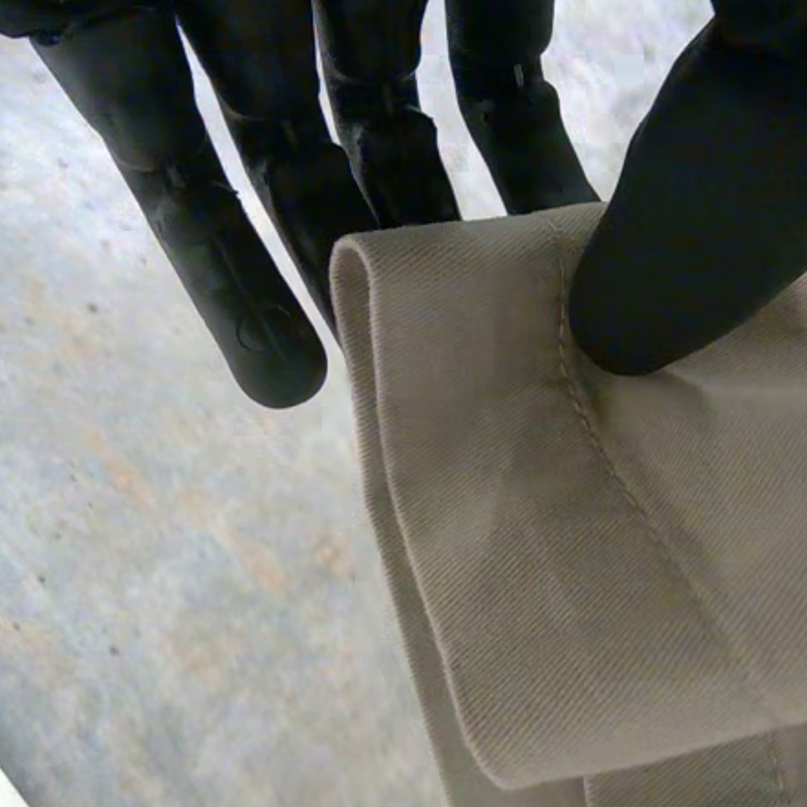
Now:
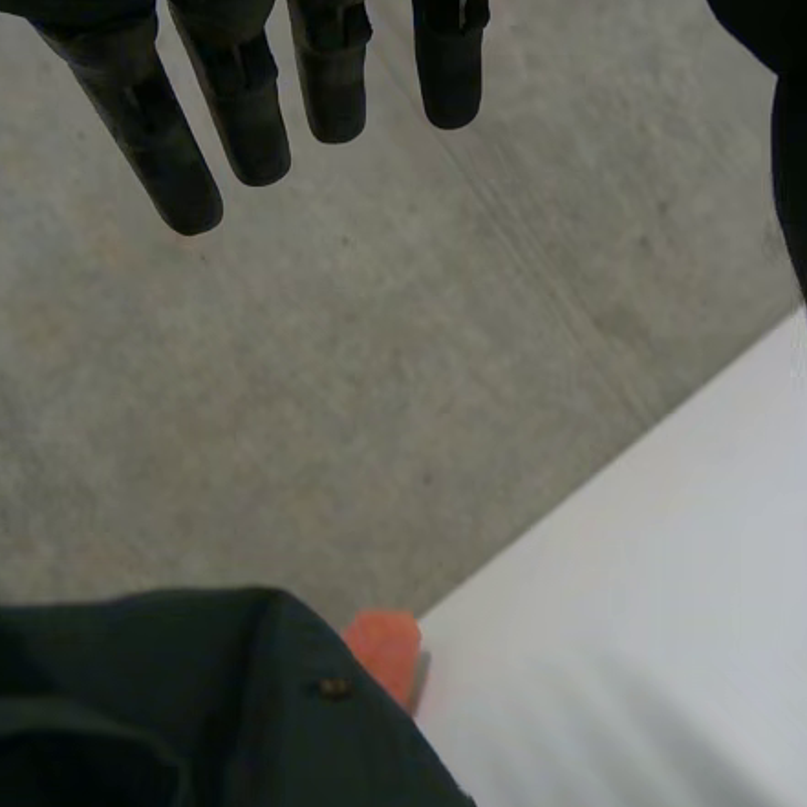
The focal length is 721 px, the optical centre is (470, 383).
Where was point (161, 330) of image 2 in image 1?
[313, 648]
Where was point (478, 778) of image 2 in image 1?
out of view
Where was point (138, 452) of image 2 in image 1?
[293, 777]
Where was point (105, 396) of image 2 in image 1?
[261, 720]
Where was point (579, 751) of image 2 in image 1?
out of view
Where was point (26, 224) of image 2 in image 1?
[192, 557]
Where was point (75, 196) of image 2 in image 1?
[235, 526]
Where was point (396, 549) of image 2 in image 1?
out of view
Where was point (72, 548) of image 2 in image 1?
out of view
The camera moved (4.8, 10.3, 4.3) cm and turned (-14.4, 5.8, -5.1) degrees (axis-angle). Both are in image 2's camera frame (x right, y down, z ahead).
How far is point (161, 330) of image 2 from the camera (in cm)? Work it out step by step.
Match in image 1: (313, 648)
Lens distortion: small
Corrected for the turn = (313, 648) rotated by (14.4, -5.8, 5.1) degrees = (231, 443)
Disparity in y = 443 - 330 = 113 px
Pixels from centre = 443 - 383 = 60 px
Depth = (focal length * move down - pixels from centre * move ahead) / disparity = (721 * 10.3 - 60 * 4.3) / 113 = (7426.3 - 258) / 113 = 7168.3 / 113 = 63.4 cm
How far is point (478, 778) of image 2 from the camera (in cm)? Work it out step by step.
Match in image 1: out of view, so can't triangulate
Depth: about 40.1 cm
